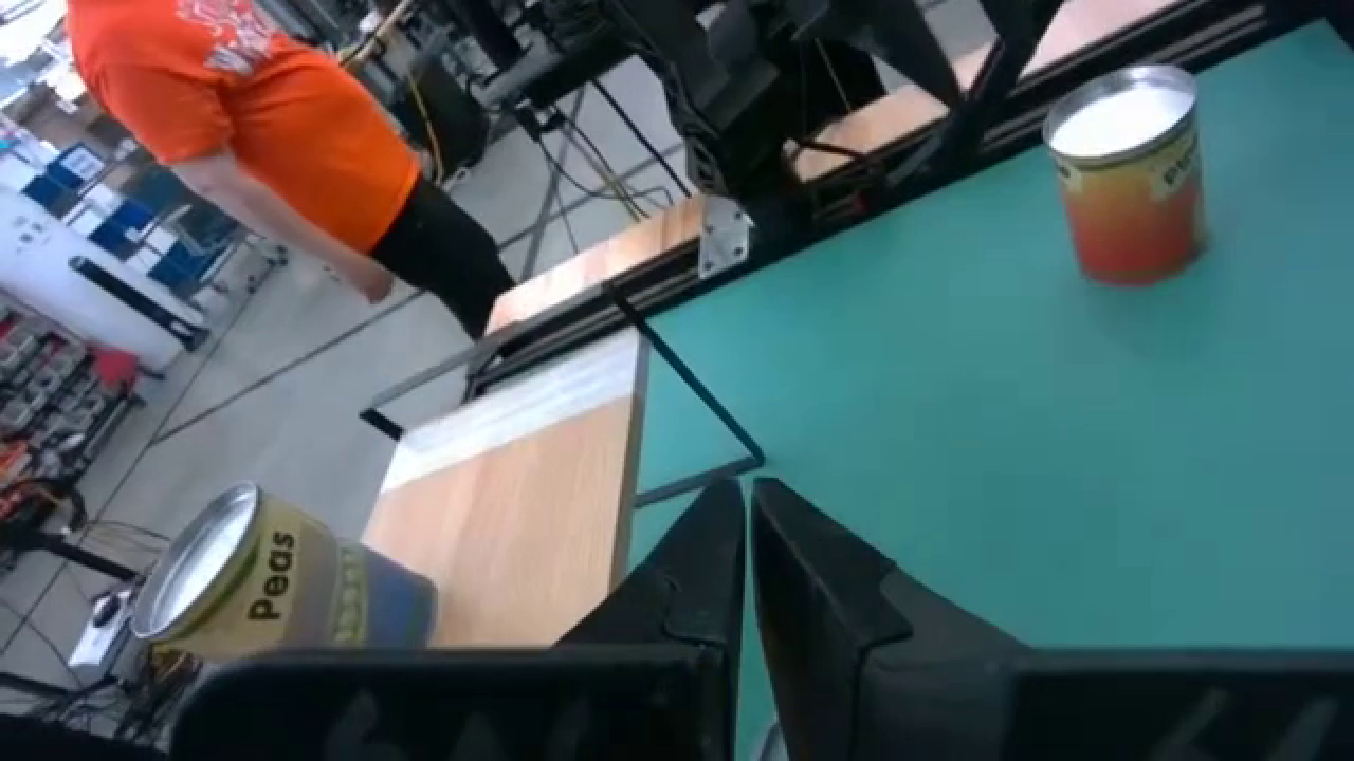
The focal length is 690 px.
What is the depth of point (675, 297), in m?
0.633
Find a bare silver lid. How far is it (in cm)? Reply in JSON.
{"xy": [195, 559], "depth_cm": 28.5}
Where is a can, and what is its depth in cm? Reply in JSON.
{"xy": [1122, 125], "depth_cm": 34.3}
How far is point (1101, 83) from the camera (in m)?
0.368
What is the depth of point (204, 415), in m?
4.202
